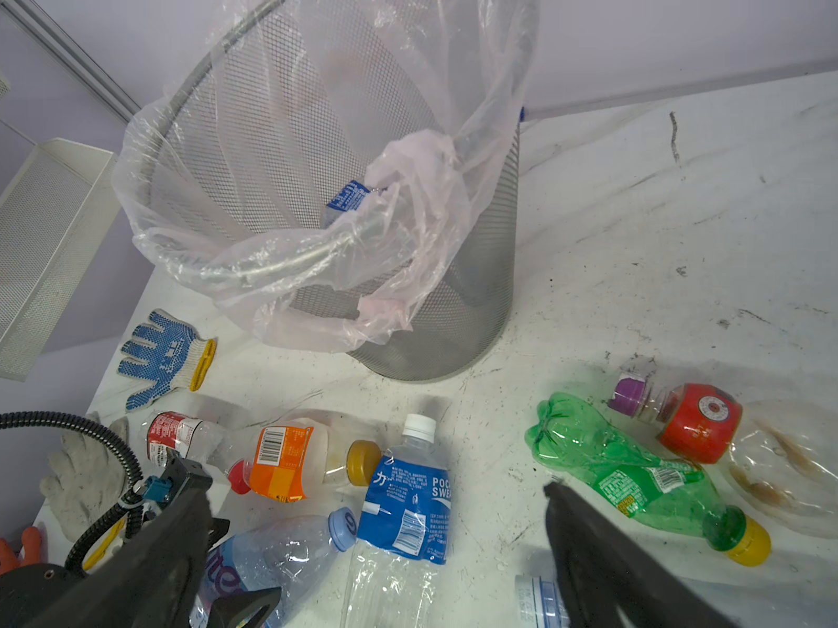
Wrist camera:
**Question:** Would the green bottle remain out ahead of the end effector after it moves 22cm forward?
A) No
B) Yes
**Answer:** A

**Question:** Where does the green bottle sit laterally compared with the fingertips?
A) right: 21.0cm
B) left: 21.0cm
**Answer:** A

